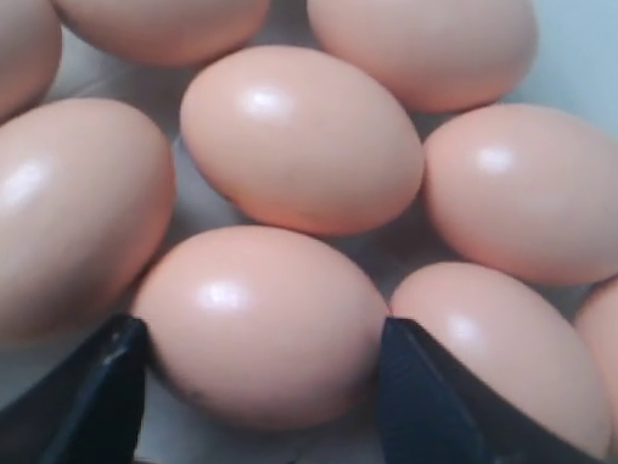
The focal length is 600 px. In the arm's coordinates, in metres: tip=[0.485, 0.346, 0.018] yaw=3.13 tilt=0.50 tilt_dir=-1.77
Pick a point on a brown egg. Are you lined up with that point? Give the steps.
Brown egg: pixel (49, 218)
Spot straight below the gripper: (265, 358)
Gap right in the image ≈ -0.039 m
Gap up in the image ≈ 0.026 m
Image right, in the arm's axes = (cos(yaw), sin(yaw)) = (cos(3.13), sin(3.13)) = (-1.000, 0.012)
Image up, in the arm's axes = (-sin(yaw), cos(yaw)) = (-0.012, -1.000)
Move = gap right × image right + gap up × image up = -0.039 × (-1.000, 0.012) + 0.026 × (-0.012, -1.000) = (0.039, -0.026) m
New position = tip + move = (0.485, 0.346) + (0.039, -0.026) = (0.524, 0.320) m
Length of the move = √(0.039² + (-0.026)²) = 0.047 m
Lined up (within 0.02 m)? 0.047 ≥ 0.02, so no
